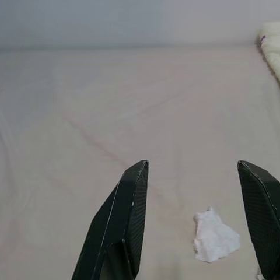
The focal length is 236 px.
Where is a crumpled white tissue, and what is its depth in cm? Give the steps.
Pixel: (215, 238)
Edges: (216, 212), (216, 260)
Apparent span = 260 - 212 = 48 px
Physical span ≈ 7.8 cm
Distance from the camera = focal length · physical span / apparent span = 236 · 7.8 / 48 = 38.4 cm
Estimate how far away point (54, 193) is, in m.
0.458
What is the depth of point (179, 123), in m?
0.601
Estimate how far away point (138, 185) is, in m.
0.088
